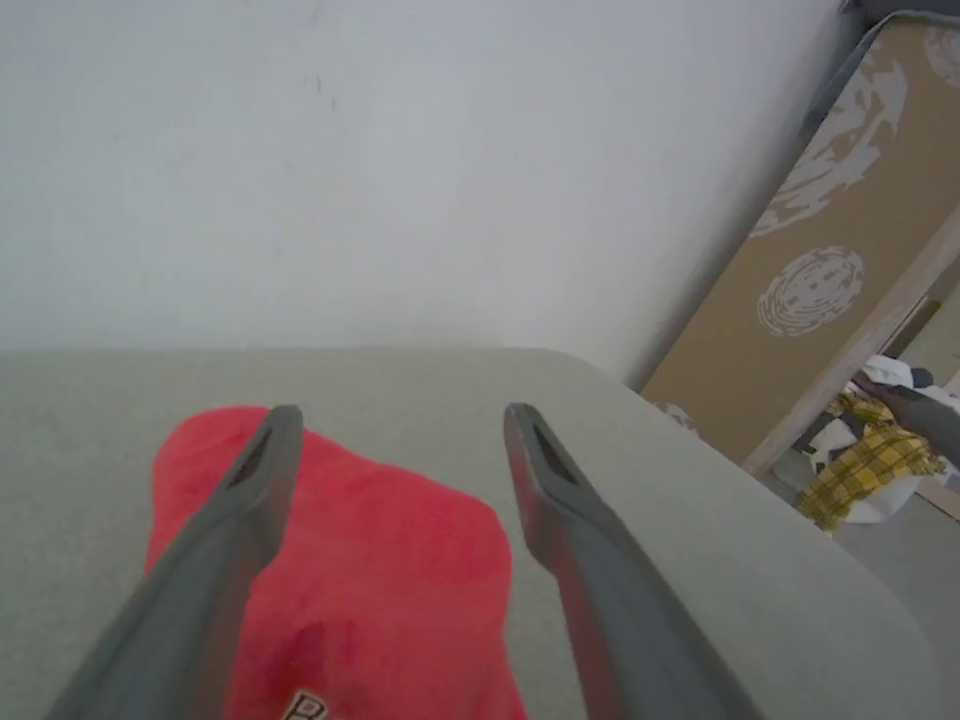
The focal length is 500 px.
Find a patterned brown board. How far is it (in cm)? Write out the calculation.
Location: (847, 231)
Endpoints: (784, 181), (936, 278)
Apparent size = sqrt((936 - 784)^2 + (278 - 181)^2) = 180 px
True size ≈ 27.0 cm
Depth = focal length * true size / apparent size = 500 * 27.0 / 180 = 75.0 cm
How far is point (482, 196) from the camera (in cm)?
62.7
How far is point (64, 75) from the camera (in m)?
0.36
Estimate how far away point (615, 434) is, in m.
0.46
